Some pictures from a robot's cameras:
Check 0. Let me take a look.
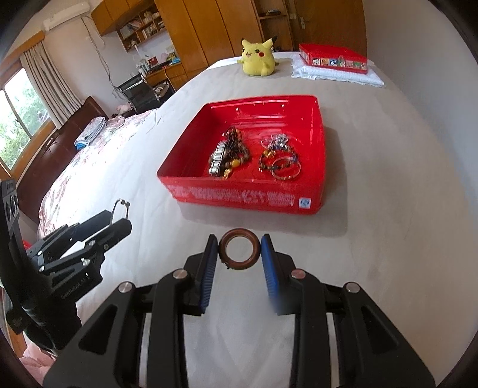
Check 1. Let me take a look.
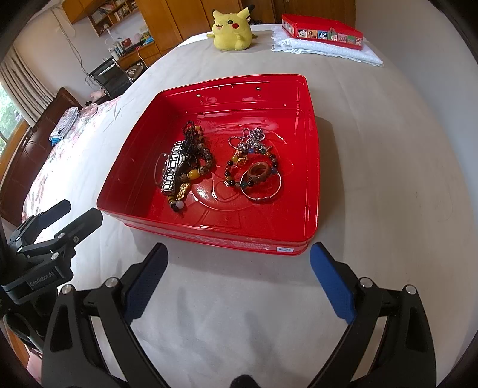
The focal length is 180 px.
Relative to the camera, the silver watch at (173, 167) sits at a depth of 24 cm.
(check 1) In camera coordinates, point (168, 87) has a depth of 41 cm.
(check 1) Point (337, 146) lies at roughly 22 cm from the camera.
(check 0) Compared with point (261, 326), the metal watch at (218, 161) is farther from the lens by 16 cm.
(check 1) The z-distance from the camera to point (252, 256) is 19 cm.
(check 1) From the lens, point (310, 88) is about 29 cm away.
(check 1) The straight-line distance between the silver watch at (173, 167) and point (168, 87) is 32 cm.
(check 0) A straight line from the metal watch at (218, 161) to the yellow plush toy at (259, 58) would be 48 cm long.
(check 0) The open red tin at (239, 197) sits 25 cm from the camera.
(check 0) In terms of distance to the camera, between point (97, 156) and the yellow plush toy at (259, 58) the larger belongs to point (97, 156).
